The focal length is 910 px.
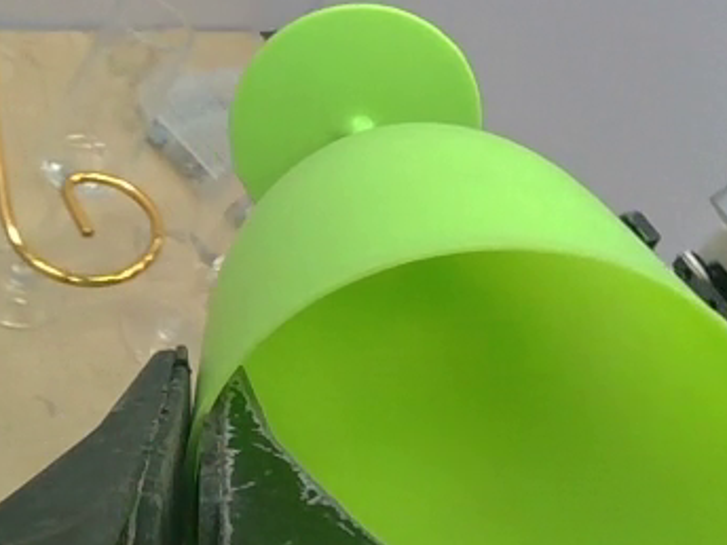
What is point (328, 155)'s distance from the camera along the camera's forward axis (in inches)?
6.20

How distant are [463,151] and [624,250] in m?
0.037

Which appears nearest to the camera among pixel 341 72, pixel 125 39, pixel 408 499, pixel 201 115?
pixel 408 499

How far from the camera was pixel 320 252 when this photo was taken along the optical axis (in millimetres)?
122

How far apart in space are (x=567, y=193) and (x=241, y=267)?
0.164ft

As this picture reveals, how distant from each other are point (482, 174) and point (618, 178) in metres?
0.790

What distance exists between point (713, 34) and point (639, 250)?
77.0 cm

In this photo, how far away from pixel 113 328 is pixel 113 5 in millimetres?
373

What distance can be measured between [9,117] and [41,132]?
1.12 inches

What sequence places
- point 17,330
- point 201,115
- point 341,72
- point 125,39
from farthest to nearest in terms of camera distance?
point 125,39
point 201,115
point 17,330
point 341,72

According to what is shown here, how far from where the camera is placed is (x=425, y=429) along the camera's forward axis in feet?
0.583

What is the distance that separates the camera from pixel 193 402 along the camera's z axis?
0.130 metres

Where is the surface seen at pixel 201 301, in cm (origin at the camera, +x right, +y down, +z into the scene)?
(-13.0, 2.2, 71.7)

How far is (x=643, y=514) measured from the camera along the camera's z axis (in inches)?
5.92

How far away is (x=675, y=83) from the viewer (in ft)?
2.773

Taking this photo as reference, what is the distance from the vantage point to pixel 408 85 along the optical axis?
264 mm

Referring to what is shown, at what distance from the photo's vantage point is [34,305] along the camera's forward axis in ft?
2.032

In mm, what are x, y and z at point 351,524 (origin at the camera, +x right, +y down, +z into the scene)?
(-1, 23, 85)

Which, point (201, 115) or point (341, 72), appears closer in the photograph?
point (341, 72)

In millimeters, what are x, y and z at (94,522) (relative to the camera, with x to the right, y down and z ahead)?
(-24, 22, 80)

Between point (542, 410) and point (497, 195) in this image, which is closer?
point (497, 195)

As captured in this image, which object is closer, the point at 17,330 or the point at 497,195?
the point at 497,195

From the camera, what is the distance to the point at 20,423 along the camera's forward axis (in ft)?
1.834
